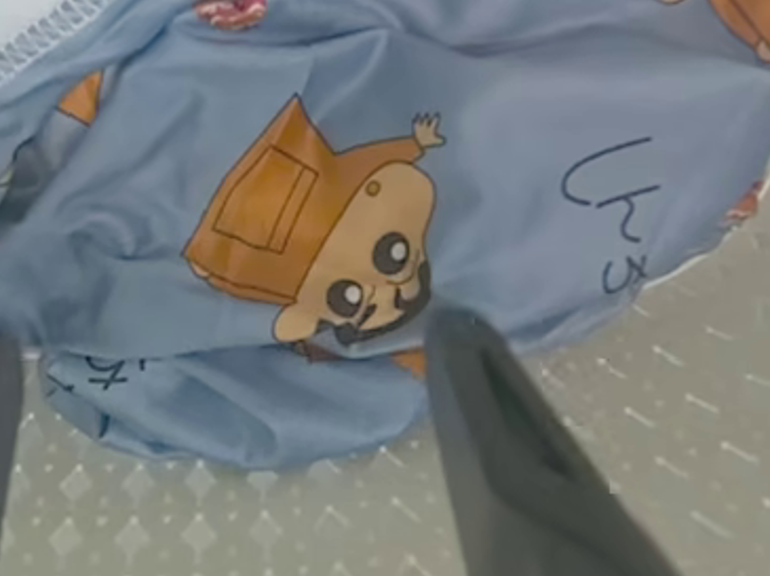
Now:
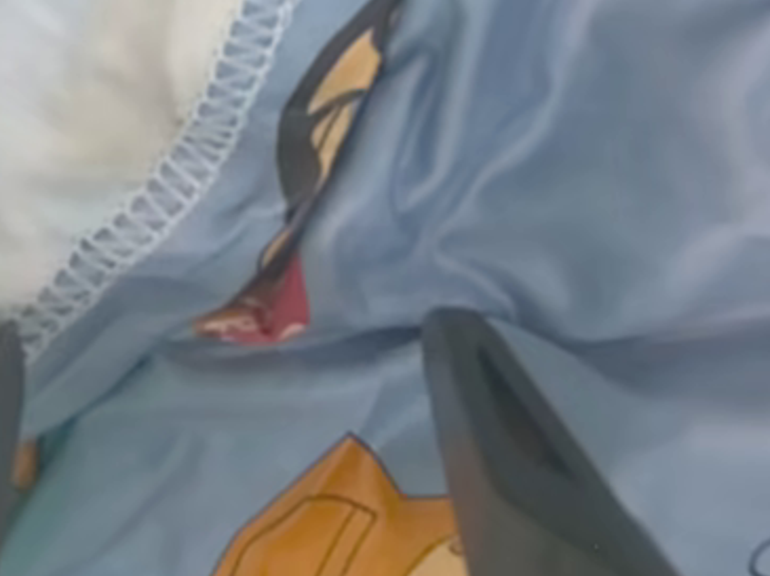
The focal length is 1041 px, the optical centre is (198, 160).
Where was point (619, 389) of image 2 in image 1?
[464, 57]
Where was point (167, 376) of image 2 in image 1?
[178, 40]
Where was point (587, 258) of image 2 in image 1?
out of view
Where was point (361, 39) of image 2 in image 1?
out of view
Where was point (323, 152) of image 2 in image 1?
out of view
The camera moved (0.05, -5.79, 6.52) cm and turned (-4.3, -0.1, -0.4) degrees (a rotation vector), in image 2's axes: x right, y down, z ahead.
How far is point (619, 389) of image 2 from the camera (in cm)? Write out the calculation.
Match in image 1: (464, 57)
Lens distortion: small
Without the rotation = (464, 57) rotated by (4.3, 0.1, 0.4) degrees = (470, -21)
Parallax in y = -21 - 389 = -410 px
Pixels from centre = -21 - 160 = -181 px
Depth = (focal length * move down - pixels from centre * move ahead) / parallax = (1041 * (-5.79) - (-181) * 6.52) / (-410) = (-6027.39 - (-1180.12)) / (-410) = -4847.27 / (-410) = 11.8 cm
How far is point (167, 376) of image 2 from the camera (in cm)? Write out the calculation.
Match in image 1: (178, 40)
Lens distortion: small
Without the rotation = (178, 40) rotated by (4.3, 0.1, 0.4) degrees = (181, -40)
Parallax in y = -40 - 376 = -416 px
Pixels from centre = -40 - 160 = -200 px
Depth = (focal length * move down - pixels from centre * move ahead) / parallax = (1041 * (-5.79) - (-200) * 6.52) / (-416) = (-6027.39 - (-1304)) / (-416) = -4723.39 / (-416) = 11.4 cm
